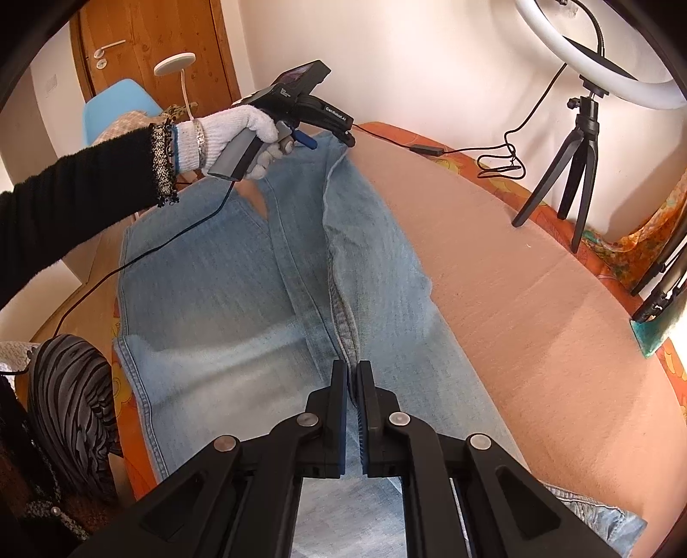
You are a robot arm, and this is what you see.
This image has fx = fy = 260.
1. does the camera sit more than 0.1 metres from the point at [512, 389]
True or false?
True.
2. Let me know the depth of the point at [451, 137].
0.425 metres.
3. What's the depth to the point at [525, 149]?
0.304 metres.
4. Next, the distance between the point at [525, 149] and the point at [448, 400].
0.404 metres.
